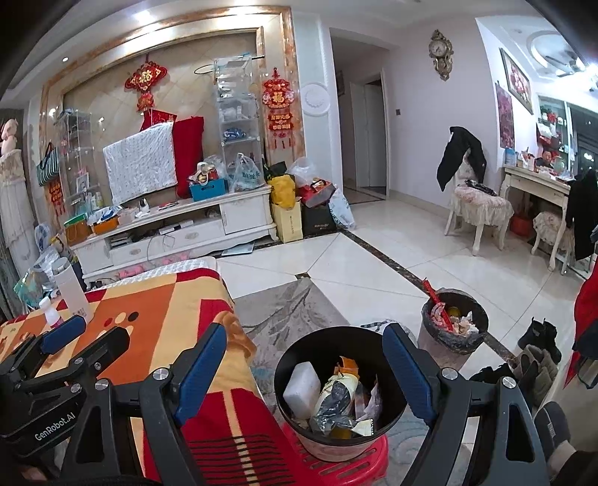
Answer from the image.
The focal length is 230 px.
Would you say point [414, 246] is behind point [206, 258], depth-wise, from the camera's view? Yep
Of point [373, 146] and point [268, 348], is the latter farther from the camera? Nope
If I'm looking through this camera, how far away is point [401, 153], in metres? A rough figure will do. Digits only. 2.8
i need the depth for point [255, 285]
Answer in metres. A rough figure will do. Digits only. 1.4
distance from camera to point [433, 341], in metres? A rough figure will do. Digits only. 0.6
